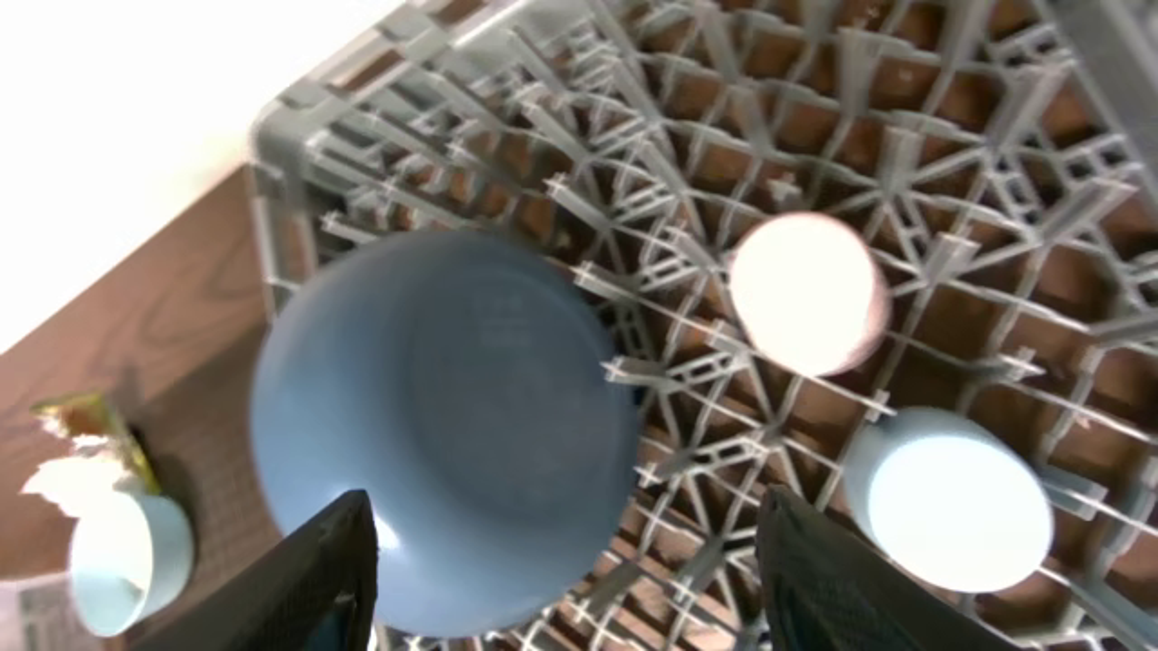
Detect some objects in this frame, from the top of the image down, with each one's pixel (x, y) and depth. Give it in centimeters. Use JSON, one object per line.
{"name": "grey dish rack", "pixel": [997, 161], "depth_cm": 30.1}
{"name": "pink cup", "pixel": [807, 292], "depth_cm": 24.7}
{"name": "dark blue bowl", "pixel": [455, 380], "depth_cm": 24.7}
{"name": "light blue cup", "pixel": [934, 490], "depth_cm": 21.5}

